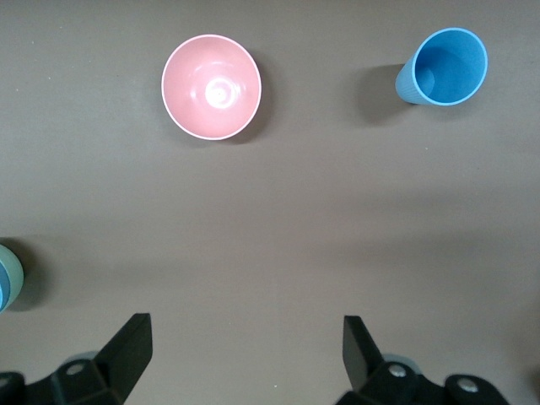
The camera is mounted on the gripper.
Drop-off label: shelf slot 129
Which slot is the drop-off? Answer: The drop-off is shelf slot 129.
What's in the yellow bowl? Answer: The bowl is pink, not yellow, and it looks empty.
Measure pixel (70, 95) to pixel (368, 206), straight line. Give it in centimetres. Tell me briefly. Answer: Pixel (70, 95) and pixel (368, 206) sit about 49.2 centimeters from each other.
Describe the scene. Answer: A pink bowl and a blue cup sit on a plain grey surface, with a pale green object with a blue inside partly visible at the left edge. Two black gripper fingers reach in from the bottom of the view.
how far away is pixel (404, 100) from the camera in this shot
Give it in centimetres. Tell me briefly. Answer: The distance from the camera to pixel (404, 100) is 47.3 centimeters.
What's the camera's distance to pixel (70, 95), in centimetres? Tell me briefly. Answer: From where the picture was taken, pixel (70, 95) is about 50.1 centimeters away.
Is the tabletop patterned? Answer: No, it's a plain grey surface with no printed pattern, just shadows and a few faint specks.
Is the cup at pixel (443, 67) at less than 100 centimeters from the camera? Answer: yes
